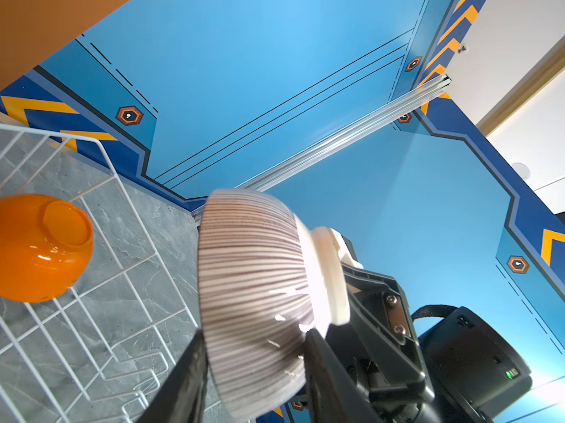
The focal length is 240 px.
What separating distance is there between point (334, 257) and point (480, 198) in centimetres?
82.0

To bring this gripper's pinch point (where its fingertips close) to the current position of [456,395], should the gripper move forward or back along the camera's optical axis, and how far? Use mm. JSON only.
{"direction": "forward", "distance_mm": 112}

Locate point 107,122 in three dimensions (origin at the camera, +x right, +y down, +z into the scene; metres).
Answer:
(-0.327, -0.156, 0.406)

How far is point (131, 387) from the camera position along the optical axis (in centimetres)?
32.0

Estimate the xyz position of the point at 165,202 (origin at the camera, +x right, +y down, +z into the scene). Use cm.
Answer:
(-33.7, -2.4, 64.6)

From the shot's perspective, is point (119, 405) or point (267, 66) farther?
point (267, 66)

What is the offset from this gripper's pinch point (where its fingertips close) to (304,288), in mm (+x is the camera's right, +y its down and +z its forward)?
(20, -19, 9)

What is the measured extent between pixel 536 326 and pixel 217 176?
2.949ft

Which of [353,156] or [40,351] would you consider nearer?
[40,351]

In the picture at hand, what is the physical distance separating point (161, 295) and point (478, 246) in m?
0.82

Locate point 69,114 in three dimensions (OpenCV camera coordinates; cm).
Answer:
(-35.9, -15.4, 36.1)

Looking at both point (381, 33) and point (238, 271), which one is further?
point (381, 33)

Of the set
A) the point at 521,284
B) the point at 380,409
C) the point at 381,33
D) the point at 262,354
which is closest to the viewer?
the point at 262,354

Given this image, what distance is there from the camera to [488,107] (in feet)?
3.08

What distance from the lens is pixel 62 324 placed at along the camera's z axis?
0.860ft

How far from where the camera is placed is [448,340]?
0.730 ft

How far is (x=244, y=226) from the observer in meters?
0.10

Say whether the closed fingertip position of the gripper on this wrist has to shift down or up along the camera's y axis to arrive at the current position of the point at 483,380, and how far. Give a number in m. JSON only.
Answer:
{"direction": "down", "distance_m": 0.072}

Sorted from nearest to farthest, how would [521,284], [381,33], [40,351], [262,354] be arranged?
1. [262,354]
2. [40,351]
3. [381,33]
4. [521,284]

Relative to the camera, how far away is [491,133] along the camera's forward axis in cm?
93.3

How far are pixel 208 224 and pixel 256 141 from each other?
1.972ft

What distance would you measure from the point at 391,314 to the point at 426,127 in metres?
0.82

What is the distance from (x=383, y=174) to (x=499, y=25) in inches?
19.57

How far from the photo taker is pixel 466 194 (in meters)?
0.75

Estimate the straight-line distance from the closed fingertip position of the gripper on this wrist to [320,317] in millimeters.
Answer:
31

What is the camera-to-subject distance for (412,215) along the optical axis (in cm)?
76.0

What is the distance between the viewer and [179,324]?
18.92 inches
